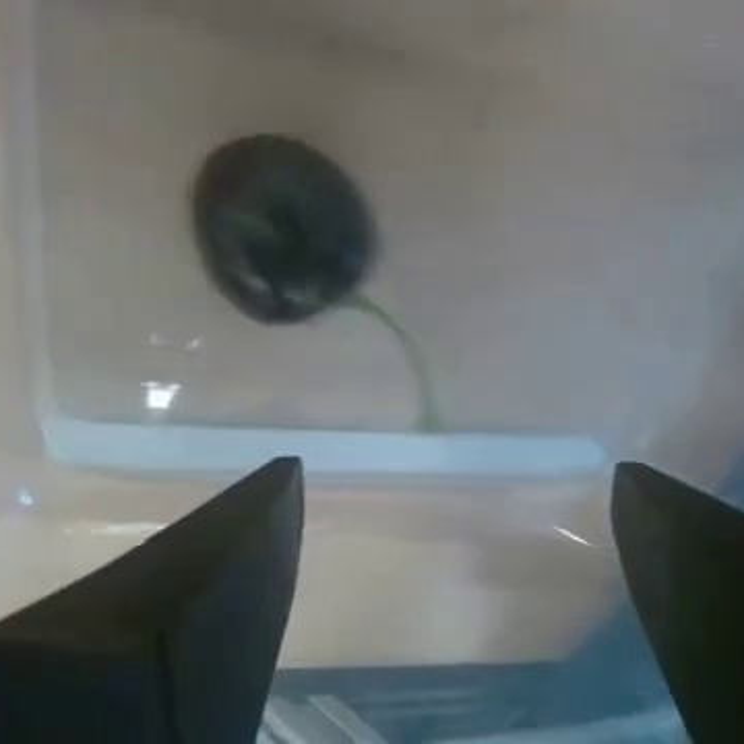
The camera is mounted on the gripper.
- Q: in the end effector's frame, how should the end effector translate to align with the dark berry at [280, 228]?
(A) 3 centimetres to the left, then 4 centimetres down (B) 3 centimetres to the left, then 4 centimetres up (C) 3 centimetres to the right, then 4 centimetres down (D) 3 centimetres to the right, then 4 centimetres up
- B
